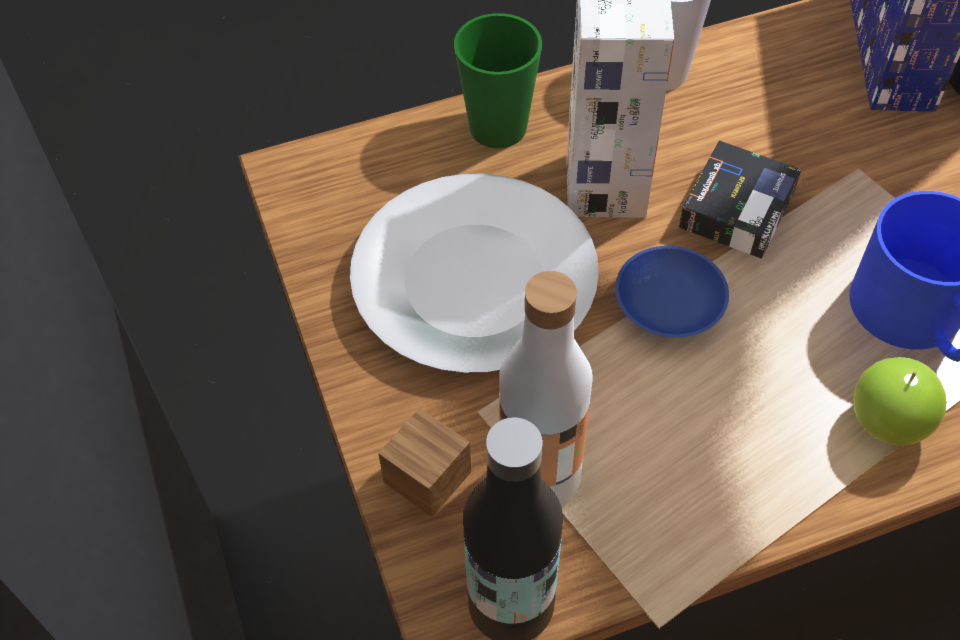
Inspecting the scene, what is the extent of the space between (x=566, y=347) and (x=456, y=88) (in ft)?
4.469

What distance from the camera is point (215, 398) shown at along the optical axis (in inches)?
65.54

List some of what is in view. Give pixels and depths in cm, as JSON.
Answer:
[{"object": "bottle", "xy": [550, 380], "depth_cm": 72.4}, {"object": "cup", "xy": [498, 92], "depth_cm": 99.1}]

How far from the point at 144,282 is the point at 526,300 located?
1.225 meters

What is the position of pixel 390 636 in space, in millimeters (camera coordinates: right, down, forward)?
(-111, 393, 1466)

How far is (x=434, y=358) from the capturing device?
0.913 metres

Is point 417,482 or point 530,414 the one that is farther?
point 417,482

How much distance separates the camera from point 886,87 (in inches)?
41.55

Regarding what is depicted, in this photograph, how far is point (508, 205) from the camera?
3.303ft

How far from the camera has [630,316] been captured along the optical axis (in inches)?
36.60

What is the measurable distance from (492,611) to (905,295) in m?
0.392

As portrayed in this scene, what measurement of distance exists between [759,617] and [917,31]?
30.56 inches

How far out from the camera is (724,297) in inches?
36.99

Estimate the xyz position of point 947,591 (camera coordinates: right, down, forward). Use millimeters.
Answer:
(590, 343, 1488)

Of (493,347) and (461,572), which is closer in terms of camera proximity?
(461,572)

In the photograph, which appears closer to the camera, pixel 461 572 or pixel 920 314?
pixel 461 572

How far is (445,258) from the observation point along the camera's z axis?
985mm

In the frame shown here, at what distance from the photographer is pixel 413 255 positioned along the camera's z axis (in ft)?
3.241
